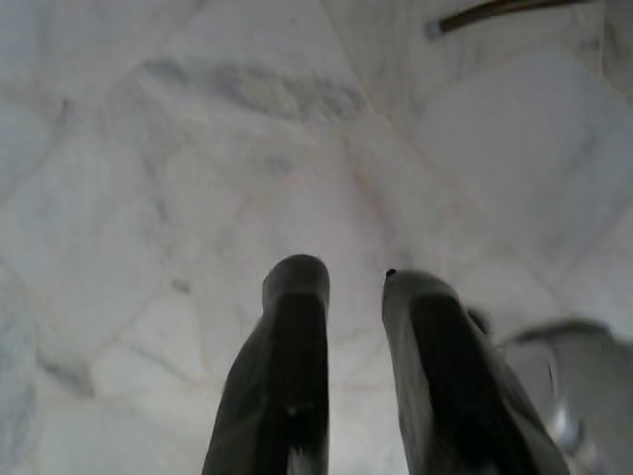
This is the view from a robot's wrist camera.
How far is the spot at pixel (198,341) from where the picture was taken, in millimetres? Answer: 644 mm
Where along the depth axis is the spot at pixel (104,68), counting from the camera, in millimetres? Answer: 754 mm
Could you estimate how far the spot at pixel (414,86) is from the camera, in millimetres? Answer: 643 mm
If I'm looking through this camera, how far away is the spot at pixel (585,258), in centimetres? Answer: 60.5 cm
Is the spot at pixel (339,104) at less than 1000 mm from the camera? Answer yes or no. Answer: yes
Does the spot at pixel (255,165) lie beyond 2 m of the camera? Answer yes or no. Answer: no
